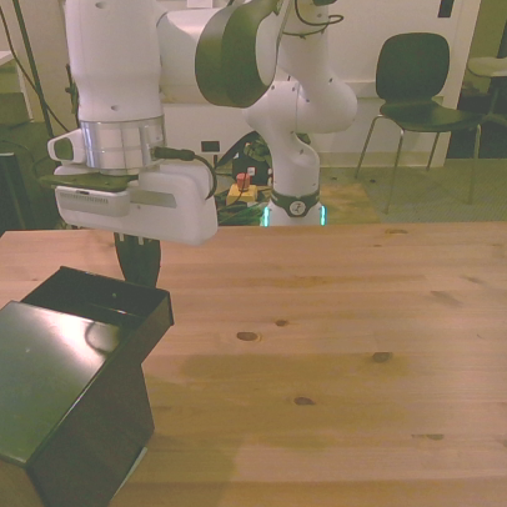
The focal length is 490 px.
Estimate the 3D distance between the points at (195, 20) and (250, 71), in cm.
7.6
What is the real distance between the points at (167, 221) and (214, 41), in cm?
17.8
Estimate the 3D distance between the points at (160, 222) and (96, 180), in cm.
8.8
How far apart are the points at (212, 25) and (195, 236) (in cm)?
20.3
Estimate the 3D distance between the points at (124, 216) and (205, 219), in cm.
9.8
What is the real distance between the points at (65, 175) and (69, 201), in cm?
3.2
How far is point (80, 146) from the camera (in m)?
0.492
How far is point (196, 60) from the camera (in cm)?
48.3
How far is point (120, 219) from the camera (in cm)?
53.3
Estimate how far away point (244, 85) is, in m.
0.485
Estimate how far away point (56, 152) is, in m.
0.522
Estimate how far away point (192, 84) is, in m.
0.501
